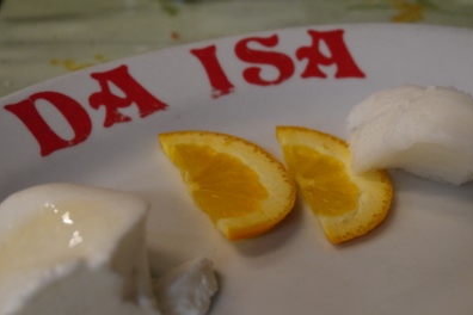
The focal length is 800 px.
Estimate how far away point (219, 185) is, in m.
0.326
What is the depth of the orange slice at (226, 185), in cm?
33.1
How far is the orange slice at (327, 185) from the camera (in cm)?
33.3
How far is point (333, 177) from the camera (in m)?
0.329
